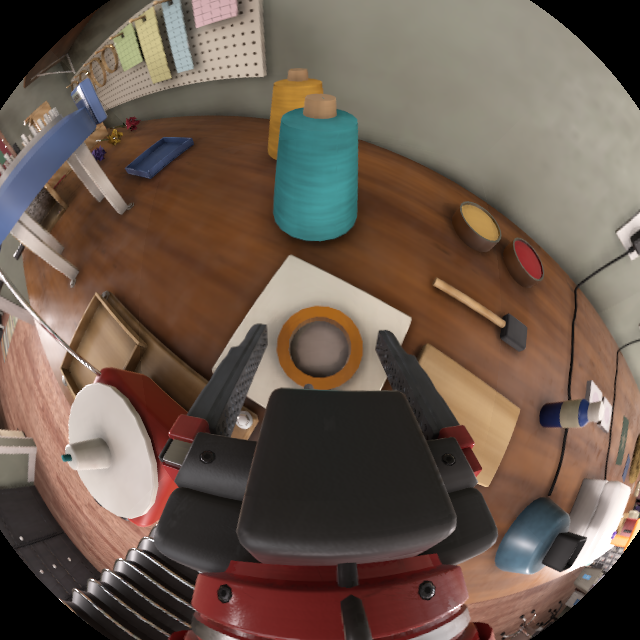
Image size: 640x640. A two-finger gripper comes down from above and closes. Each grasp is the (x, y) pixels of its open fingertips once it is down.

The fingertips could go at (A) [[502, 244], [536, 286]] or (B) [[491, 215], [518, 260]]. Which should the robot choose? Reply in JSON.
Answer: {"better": "A", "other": "finger_hits_object"}

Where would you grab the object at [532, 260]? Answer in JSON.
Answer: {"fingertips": [[504, 241], [534, 289]]}

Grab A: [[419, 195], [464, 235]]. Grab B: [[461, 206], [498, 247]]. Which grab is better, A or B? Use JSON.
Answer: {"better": "B", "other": "finger_hits_object"}

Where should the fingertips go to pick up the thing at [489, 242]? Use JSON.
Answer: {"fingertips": [[451, 209], [494, 251]]}

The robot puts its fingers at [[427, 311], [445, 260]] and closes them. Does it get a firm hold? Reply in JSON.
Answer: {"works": false, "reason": "off_balance"}

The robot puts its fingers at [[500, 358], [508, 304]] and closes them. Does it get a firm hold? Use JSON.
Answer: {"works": true}

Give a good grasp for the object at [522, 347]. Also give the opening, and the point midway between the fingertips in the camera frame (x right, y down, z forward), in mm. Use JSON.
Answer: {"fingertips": [[479, 324], [483, 303]], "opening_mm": 31, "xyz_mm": [193, -7, 229]}

